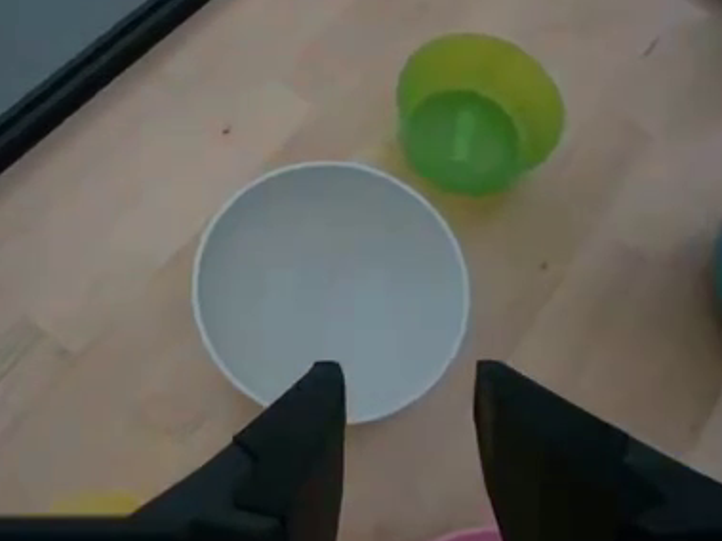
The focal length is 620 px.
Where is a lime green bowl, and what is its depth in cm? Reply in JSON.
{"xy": [479, 98], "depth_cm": 47.7}
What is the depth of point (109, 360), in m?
0.370
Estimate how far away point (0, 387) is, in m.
0.356
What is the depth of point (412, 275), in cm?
37.2
